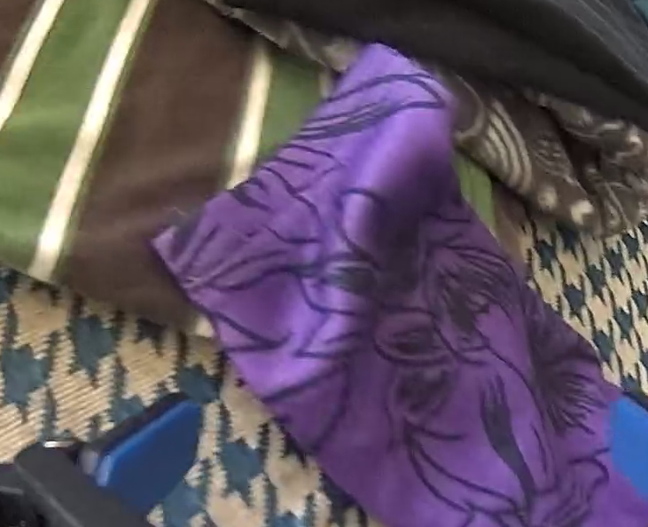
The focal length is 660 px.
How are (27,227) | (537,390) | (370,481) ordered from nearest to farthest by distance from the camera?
(27,227)
(370,481)
(537,390)

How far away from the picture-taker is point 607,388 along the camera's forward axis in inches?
9.40

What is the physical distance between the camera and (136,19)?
205mm

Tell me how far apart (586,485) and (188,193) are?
172 millimetres

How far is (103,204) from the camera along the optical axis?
17.7 centimetres

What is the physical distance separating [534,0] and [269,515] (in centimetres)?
19.7

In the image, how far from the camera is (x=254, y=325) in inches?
7.00

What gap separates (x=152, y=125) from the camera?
0.194m

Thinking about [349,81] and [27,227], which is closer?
[27,227]

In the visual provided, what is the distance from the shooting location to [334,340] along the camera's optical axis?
0.176 m

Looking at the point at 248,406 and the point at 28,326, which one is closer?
the point at 28,326

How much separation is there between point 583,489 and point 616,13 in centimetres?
22.5

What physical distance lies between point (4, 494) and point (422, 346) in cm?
13.7

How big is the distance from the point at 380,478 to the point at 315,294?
5.7 centimetres

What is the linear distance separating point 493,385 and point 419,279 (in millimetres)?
42

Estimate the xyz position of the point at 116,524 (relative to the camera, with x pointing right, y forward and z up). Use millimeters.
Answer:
(-27, 76, -33)

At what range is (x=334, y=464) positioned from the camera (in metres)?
0.179

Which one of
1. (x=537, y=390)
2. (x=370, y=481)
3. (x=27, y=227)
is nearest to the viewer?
(x=27, y=227)

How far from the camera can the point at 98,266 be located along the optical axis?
16.9 centimetres

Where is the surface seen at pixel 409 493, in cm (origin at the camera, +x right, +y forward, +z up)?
(2.4, 18.7, -6.9)

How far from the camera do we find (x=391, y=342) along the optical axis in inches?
7.58

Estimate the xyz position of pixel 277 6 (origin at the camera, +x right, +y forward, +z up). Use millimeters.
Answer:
(-17, 209, 85)
